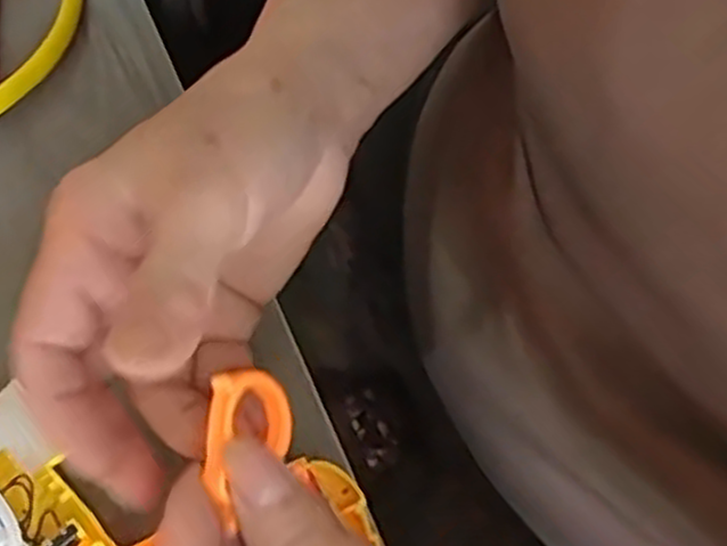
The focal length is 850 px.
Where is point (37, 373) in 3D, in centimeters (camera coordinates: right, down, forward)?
(-8.5, 2.6, 21.1)

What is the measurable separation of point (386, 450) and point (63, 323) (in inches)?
12.74

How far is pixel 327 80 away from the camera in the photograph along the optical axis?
9.58 inches

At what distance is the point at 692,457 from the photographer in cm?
28.9

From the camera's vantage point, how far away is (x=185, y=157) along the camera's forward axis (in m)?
0.21

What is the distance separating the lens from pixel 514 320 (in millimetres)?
324

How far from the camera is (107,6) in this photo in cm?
34.3

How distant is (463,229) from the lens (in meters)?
0.35

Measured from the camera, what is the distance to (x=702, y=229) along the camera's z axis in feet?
0.71

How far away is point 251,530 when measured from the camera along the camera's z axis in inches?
7.51

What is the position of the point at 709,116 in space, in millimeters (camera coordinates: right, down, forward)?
(77, -36, 210)

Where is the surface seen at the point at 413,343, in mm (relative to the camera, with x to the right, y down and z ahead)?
(22, 36, 447)

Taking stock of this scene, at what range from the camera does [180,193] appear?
20.9cm
